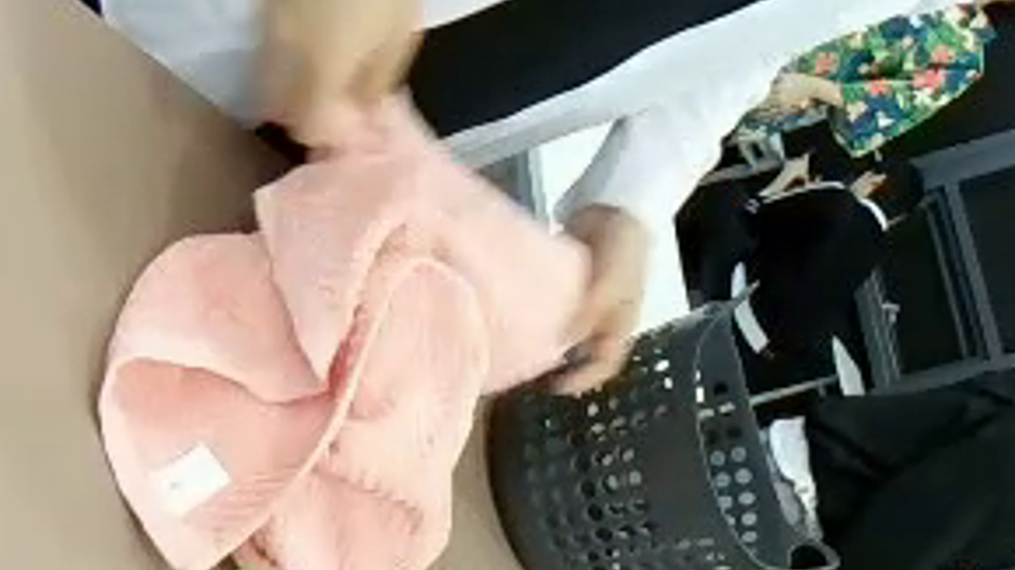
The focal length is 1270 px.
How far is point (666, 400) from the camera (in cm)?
99.0
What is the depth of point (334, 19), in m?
0.628
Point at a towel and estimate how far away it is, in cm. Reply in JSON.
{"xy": [250, 410], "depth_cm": 68.7}
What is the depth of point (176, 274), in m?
0.677
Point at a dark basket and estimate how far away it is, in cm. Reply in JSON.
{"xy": [631, 484], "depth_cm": 99.2}
